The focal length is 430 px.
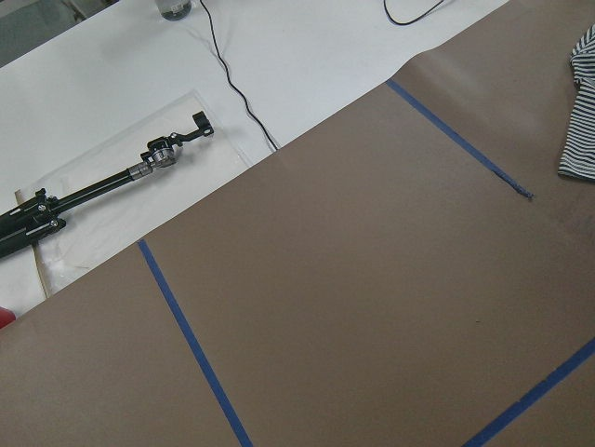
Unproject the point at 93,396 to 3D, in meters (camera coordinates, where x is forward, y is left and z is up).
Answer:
(0.475, 0.225, -0.187)

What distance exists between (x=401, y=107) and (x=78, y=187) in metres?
0.557

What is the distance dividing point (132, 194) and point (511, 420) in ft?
2.049

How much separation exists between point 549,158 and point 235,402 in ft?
1.486

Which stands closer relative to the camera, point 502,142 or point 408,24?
point 502,142

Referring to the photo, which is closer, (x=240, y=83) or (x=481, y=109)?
(x=481, y=109)

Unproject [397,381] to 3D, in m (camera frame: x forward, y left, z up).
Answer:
(0.429, -0.099, -0.154)

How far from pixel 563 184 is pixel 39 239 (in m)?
0.764

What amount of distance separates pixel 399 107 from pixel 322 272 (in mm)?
256

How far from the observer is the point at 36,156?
0.807 metres

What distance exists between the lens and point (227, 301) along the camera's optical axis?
50.0cm

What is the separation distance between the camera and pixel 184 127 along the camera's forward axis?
78.0 cm

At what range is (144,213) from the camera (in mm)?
705

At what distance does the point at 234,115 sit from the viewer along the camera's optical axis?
773 millimetres

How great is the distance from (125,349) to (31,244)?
34.6 centimetres

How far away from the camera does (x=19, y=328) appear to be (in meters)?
0.530

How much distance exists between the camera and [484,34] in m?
0.620

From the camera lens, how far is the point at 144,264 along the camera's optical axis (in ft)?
1.775

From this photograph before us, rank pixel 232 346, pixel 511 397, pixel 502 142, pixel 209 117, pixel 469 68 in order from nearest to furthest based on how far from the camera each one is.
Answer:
pixel 511 397
pixel 232 346
pixel 502 142
pixel 469 68
pixel 209 117

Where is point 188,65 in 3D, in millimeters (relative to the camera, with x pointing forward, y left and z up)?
(855, 217, 317)

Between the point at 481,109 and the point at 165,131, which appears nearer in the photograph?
the point at 481,109

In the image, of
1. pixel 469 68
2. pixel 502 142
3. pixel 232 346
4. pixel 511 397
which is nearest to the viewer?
pixel 511 397

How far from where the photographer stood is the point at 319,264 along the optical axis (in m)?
0.502
